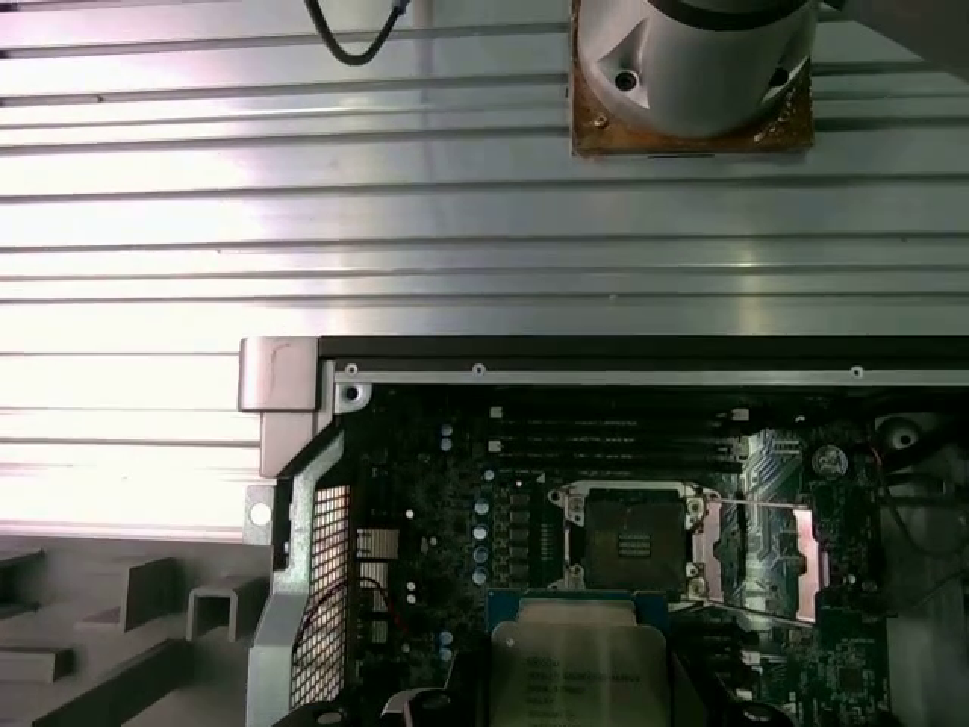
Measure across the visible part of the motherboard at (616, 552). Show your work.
True size ~ 29.8 cm
Endpoints: (357, 541), (882, 564)
Size in the image = sqrt((882 - 357)**2 + (564 - 541)**2) = 526 px
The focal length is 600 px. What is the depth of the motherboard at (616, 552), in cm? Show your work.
Depth = focal length * true size / size in the image = 600 * 29.8 / 526 = 34.0 cm
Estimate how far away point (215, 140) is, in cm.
42.2
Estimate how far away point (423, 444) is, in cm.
36.6
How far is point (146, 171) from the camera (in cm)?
42.6
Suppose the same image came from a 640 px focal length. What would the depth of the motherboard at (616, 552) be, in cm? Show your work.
Depth = focal length * true size / size in the image = 640 * 29.8 / 526 = 36.3 cm
